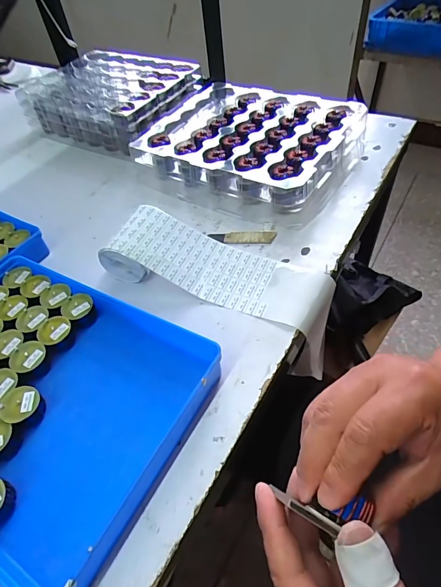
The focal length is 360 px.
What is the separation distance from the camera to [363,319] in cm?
74.3

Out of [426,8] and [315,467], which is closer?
[315,467]

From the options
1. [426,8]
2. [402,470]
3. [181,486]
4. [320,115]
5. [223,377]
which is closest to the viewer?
[402,470]

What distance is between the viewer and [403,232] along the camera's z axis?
1.479m

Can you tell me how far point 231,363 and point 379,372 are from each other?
0.175 meters

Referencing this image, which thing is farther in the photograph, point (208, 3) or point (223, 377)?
point (208, 3)

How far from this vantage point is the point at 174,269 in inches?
17.37

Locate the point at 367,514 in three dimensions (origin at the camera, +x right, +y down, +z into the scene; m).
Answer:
(0.085, 0.128, 0.211)

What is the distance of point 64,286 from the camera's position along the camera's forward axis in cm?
43.1

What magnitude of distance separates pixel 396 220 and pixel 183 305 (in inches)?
53.64

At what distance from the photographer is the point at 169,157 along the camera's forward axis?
55.7 cm

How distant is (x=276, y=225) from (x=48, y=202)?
376mm

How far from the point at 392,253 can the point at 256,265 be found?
3.846 feet

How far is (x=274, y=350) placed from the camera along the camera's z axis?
38.0 cm

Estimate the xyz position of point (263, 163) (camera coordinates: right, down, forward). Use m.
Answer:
(0.061, -0.184, 0.514)

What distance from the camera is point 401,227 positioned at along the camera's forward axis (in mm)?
1492

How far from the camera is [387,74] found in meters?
1.732

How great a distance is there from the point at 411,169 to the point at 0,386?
1883 mm

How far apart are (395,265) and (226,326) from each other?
1215 millimetres

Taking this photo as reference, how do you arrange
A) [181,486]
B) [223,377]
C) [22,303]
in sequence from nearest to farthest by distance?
[181,486] → [223,377] → [22,303]

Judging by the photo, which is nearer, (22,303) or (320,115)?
(22,303)

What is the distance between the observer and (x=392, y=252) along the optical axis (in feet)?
4.717

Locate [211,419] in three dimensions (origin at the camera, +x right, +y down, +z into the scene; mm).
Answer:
(-9, 118, 339)
